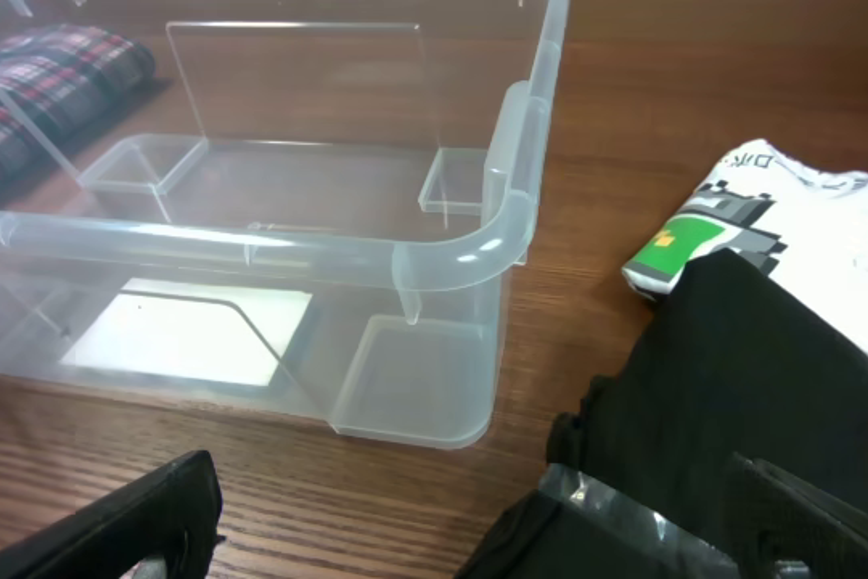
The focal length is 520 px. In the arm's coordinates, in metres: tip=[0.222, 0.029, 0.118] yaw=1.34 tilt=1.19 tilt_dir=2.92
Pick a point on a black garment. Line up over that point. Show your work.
Black garment: pixel (746, 380)
Spot straight below the gripper: below the picture
Offset right in the picture: about 0.092 m
Offset up in the picture: about 0.066 m
Picture right, in the arm's axes = (cos(yaw), sin(yaw)) = (cos(1.34), sin(1.34)) = (0.229, 0.973)
Picture up, in the arm's axes = (-sin(yaw), cos(yaw)) = (-0.973, 0.229)
Move = offset right * picture right + offset up * picture up = 0.092 * (0.229, 0.973) + 0.066 * (-0.973, 0.229) = (-0.043, 0.105) m
Target = tip + move = (0.222, 0.029) + (-0.043, 0.105) = (0.179, 0.134) m
Distance to move = sqrt((-0.043)^2 + 0.105^2) = 0.113 m
Lined up to begin with (within 0.02 m)? 0.113 >= 0.02, so no
